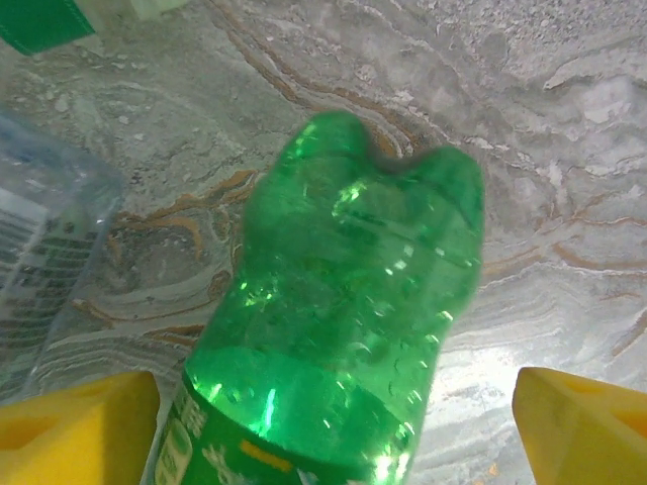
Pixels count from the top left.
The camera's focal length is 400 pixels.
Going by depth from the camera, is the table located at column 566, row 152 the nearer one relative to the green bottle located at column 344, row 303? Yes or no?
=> no
